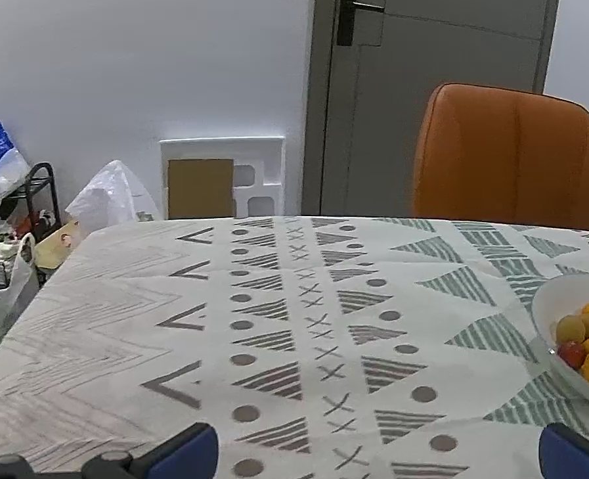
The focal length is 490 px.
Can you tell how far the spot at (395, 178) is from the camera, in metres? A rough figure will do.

1.81 metres

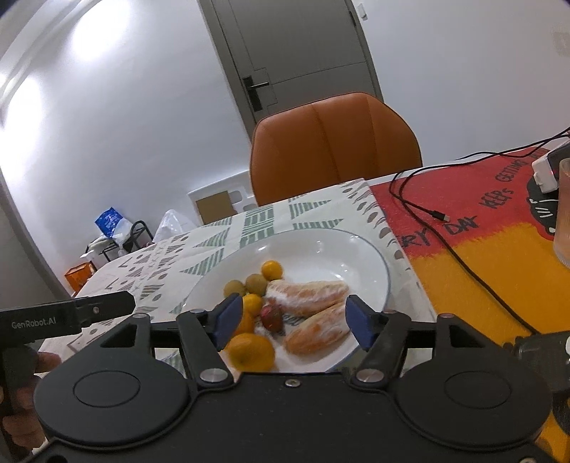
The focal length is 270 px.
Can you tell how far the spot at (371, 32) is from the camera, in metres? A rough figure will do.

1.15 metres

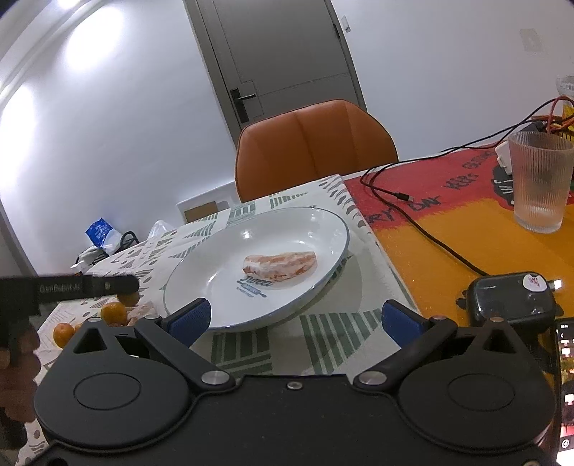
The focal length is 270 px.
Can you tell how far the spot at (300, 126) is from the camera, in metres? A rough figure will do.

0.78 metres

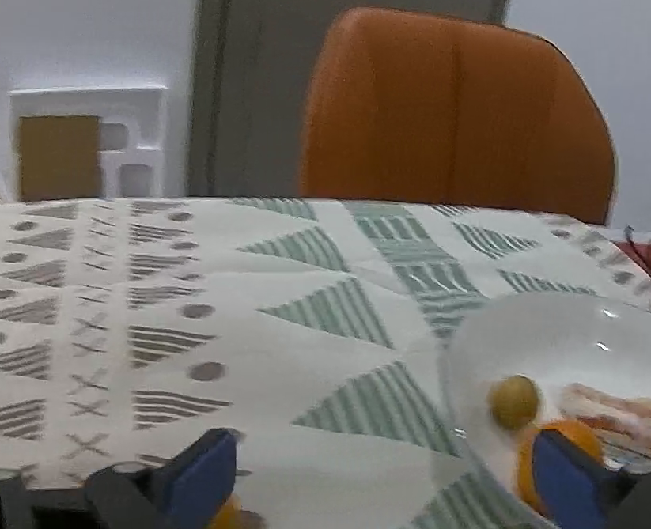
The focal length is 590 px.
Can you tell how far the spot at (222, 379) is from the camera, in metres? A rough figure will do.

0.29 metres

